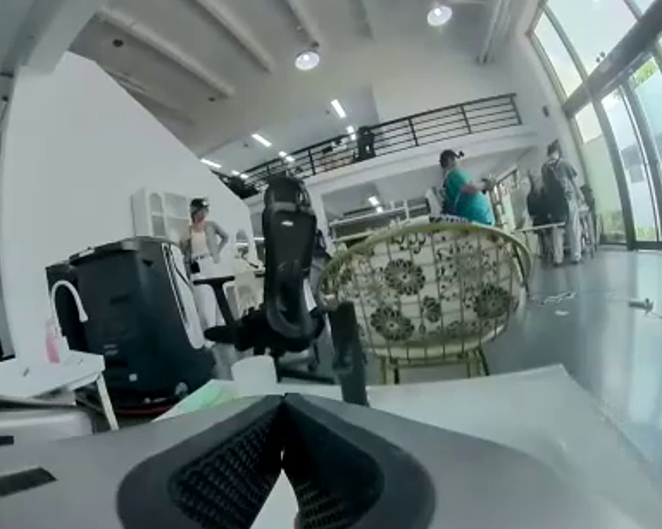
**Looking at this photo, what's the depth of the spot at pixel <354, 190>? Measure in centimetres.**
591.8

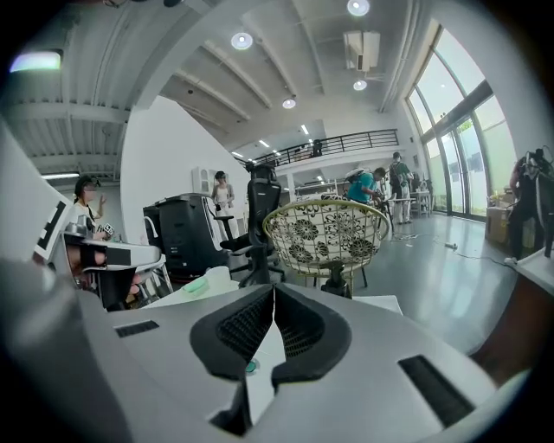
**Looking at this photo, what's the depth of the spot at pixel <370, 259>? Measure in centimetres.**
41.1

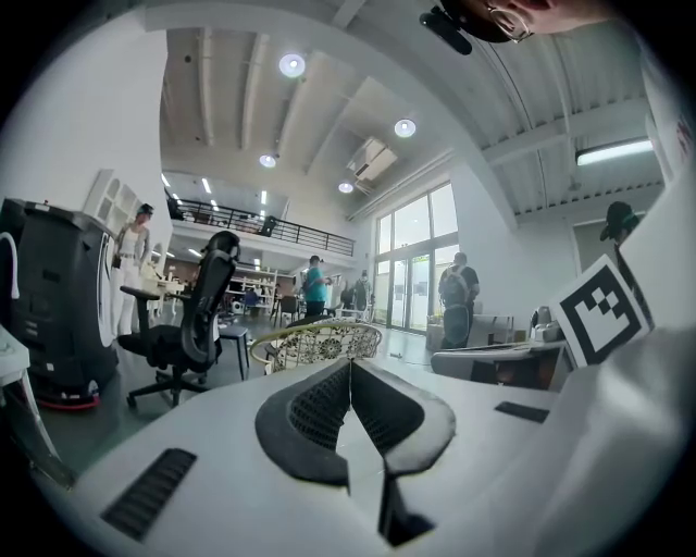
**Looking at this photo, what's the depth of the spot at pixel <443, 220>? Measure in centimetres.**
402.2

